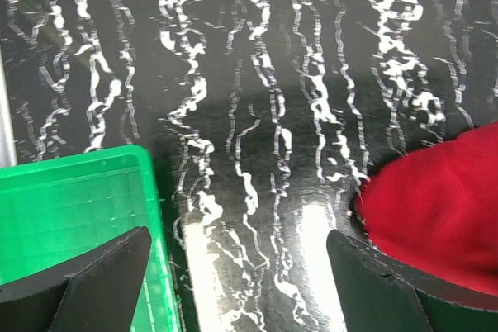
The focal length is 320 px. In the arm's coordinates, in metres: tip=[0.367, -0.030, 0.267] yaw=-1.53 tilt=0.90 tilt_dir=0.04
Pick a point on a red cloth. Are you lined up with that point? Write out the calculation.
Red cloth: at (409, 220)
Where the gripper would land if lowered vertically: (239, 218)
Offset right in the image ≈ 0.172 m
Offset up in the image ≈ 0.004 m
Image right, in the arm's axes = (cos(yaw), sin(yaw)) = (cos(-1.53), sin(-1.53)) = (0.041, -0.999)
Image up, in the arm's axes = (-sin(yaw), cos(yaw)) = (0.999, 0.041)
Move = offset right × image right + offset up × image up = 0.172 × (0.041, -0.999) + 0.004 × (0.999, 0.041) = (0.011, -0.172) m
New position = tip + move = (0.367, -0.030) + (0.011, -0.172) = (0.378, -0.202) m
Length of the move = √(0.011² + (-0.172)²) = 0.172 m
Lined up (within 0.02 m)? 0.172 ≥ 0.02, so no
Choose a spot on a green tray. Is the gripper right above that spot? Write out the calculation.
Green tray: at (47, 211)
Where the gripper would land if lowered vertically: (239, 218)
Offset right in the image ≈ -0.244 m
Offset up in the image ≈ 0.004 m
Image right, in the arm's axes = (cos(yaw), sin(yaw)) = (cos(-1.53), sin(-1.53)) = (0.041, -0.999)
Image up, in the arm's axes = (-sin(yaw), cos(yaw)) = (0.999, 0.041)
Move = offset right × image right + offset up × image up = -0.244 × (0.041, -0.999) + 0.004 × (0.999, 0.041) = (-0.006, 0.244) m
New position = tip + move = (0.367, -0.030) + (-0.006, 0.244) = (0.361, 0.214) m
Length of the move = √((-0.006)² + 0.244²) = 0.244 m
Lined up (within 0.02 m)? 0.244 ≥ 0.02, so no
